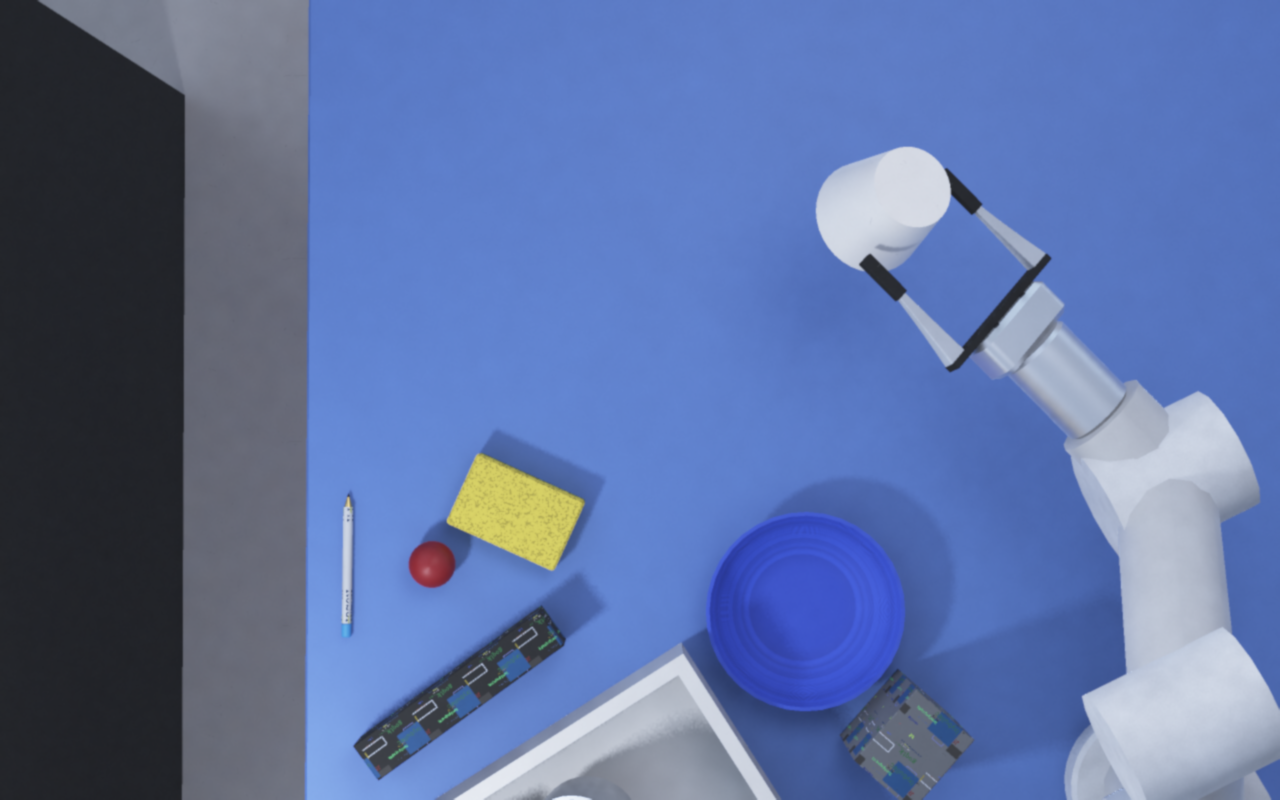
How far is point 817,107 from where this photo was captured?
1.760 m

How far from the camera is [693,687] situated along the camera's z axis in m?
1.688

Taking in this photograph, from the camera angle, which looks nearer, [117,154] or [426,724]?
[426,724]

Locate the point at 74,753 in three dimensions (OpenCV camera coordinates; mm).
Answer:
(-597, 373, 2167)

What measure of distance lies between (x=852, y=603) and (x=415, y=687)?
0.382m

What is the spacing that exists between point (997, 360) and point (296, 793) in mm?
1466

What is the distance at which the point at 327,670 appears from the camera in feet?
5.784

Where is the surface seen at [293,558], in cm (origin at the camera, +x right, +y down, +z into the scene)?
(-45.2, 20.7, 267.8)

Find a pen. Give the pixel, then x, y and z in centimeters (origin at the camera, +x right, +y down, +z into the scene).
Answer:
[347,568], at (-25.0, 14.4, 175.4)

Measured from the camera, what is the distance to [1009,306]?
1540 millimetres

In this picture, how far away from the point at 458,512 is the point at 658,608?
7.51 inches

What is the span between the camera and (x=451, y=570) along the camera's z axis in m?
1.734

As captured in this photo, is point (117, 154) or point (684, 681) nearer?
point (684, 681)

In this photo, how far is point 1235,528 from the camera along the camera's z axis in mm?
1762

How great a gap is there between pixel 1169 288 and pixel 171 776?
147.4 cm

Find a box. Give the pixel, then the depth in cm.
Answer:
(905, 739), 164.1 cm

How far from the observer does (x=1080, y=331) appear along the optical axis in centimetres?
176.1

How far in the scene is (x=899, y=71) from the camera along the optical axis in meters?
1.760
